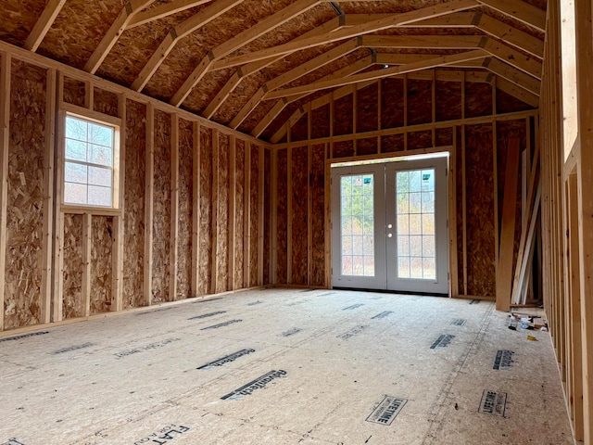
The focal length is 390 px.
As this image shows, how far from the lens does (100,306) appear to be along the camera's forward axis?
17.3ft

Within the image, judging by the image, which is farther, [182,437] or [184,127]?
[184,127]

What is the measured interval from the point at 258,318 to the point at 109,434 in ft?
9.80

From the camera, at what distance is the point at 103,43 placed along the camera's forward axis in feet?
16.2

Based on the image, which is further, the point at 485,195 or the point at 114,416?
the point at 485,195

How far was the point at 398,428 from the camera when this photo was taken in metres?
2.07

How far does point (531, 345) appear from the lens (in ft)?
12.2

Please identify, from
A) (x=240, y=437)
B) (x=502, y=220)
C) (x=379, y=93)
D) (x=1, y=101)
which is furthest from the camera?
(x=379, y=93)

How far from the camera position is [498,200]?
257 inches

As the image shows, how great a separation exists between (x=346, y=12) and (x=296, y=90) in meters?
1.93

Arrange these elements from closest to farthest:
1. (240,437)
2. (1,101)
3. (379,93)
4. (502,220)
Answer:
(240,437)
(1,101)
(502,220)
(379,93)

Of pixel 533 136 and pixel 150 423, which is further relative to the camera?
pixel 533 136

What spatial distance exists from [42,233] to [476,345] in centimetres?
493

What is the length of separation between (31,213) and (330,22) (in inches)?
181

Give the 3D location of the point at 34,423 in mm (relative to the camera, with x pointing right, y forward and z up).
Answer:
(-1434, 2131, -1099)

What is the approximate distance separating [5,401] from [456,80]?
7478 mm

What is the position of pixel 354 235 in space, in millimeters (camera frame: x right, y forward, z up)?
(1161, 7797, -269)

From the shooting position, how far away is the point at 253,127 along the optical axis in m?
8.21

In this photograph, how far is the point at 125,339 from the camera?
3.94 metres

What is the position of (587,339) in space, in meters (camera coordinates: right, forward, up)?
(1.22, 1.63, -0.49)

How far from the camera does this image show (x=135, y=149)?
19.1 ft

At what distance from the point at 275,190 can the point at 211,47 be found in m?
3.45

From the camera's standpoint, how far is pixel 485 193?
21.9 feet
